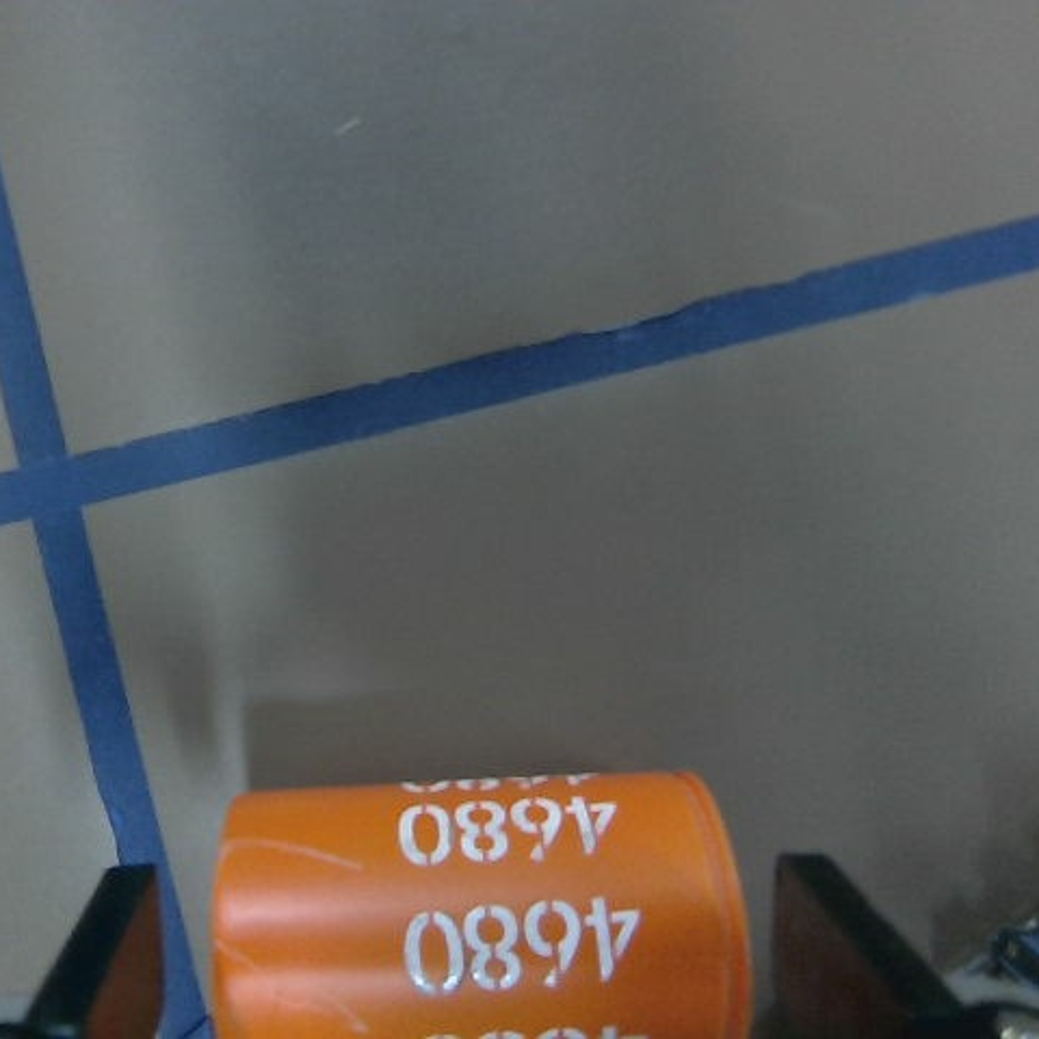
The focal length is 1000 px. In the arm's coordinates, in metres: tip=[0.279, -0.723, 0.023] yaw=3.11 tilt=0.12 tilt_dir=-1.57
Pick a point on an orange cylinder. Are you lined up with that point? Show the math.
Orange cylinder: pixel (531, 908)
Going straight down, the gripper lands at: (458, 883)
Gap right in the image ~ 0.010 m
Gap up in the image ~ -0.001 m
Image right, in the arm's axes = (cos(yaw), sin(yaw)) = (cos(3.11), sin(3.11)) = (-1.000, 0.032)
Image up, in the arm's axes = (-sin(yaw), cos(yaw)) = (-0.032, -1.000)
Move = gap right * image right + gap up * image up = 0.010 * (-1.000, 0.032) + (-0.001) * (-0.032, -1.000) = (-0.010, 0.001) m
Goal = tip + move = (0.279, -0.723) + (-0.010, 0.001) = (0.269, -0.722) m
Length of the move = sqrt((-0.010)**2 + 0.001**2) = 0.010 m
Lined up (within 0.02 m)? 0.010 < 0.02, so yes
